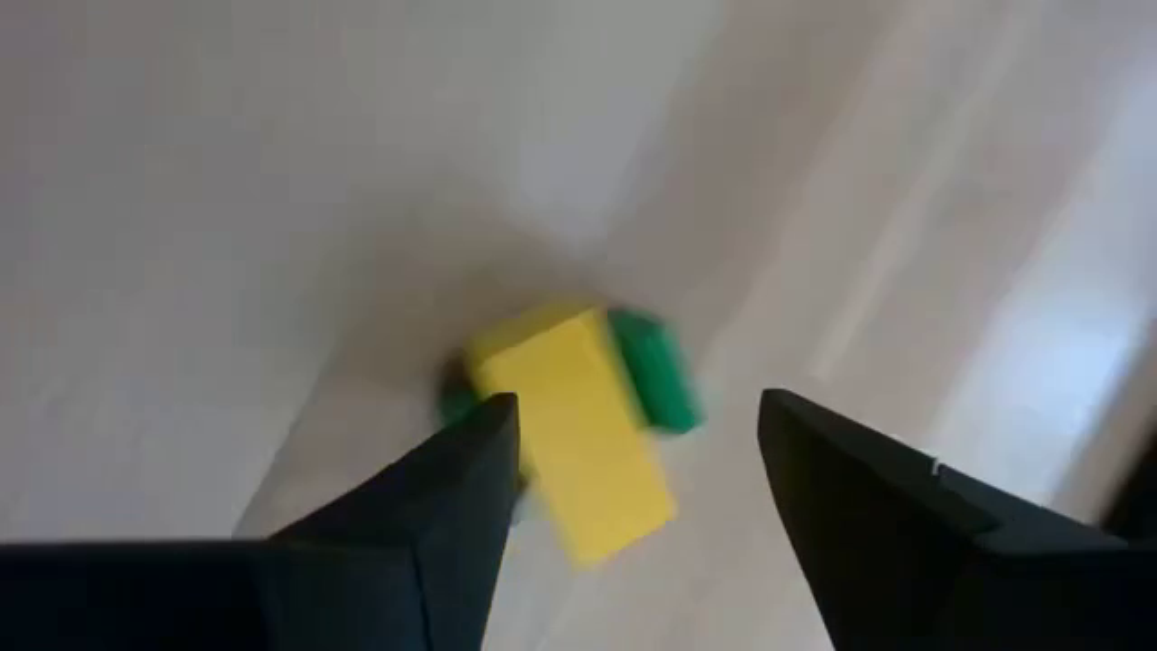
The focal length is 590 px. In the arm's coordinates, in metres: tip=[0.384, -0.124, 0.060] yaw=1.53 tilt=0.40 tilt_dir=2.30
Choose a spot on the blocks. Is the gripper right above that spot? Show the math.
Blocks: at (577, 425)
Going straight down, the gripper lands at: (581, 395)
Gap right in the image ≈ 0.000 m
Gap up in the image ≈ -0.008 m
Image right, in the arm's axes = (cos(yaw), sin(yaw)) = (cos(1.53), sin(1.53)) = (0.041, 0.999)
Image up, in the arm's axes = (-sin(yaw), cos(yaw)) = (-0.999, 0.041)
Move = gap right * image right + gap up * image up = 0.000 * (0.041, 0.999) + (-0.008) * (-0.999, 0.041) = (0.008, 0.000) m
Goal = tip + move = (0.384, -0.124) + (0.008, 0.000) = (0.392, -0.124) m
Length of the move = sqrt(0.008^2 + 0.000^2) = 0.008 m
Lined up (within 0.02 m)? 0.008 < 0.02, so yes
